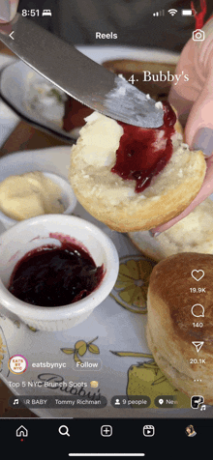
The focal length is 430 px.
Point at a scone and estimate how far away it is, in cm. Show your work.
Location: (135, 172)
Opposite edges: (71, 166), (203, 178)
Apparent size = sqrt((203 - 71)**2 + (178 - 166)**2) = 133 px
Real size ~ 6.7 cm
Distance from the camera = focal length * real size / apparent size = 430 * 6.7 / 133 = 21.7 cm
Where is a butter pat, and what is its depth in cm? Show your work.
Location: (100, 140)
Opposite edges: (96, 167), (103, 115)
Apparent size = sqrt((103 - 96)**2 + (167 - 115)**2) = 52 px
Real size ~ 2.8 cm
Distance from the camera = focal length * real size / apparent size = 430 * 2.8 / 52 = 23.2 cm
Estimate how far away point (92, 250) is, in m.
0.245
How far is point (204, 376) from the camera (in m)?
0.196
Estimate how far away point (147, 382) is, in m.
0.217
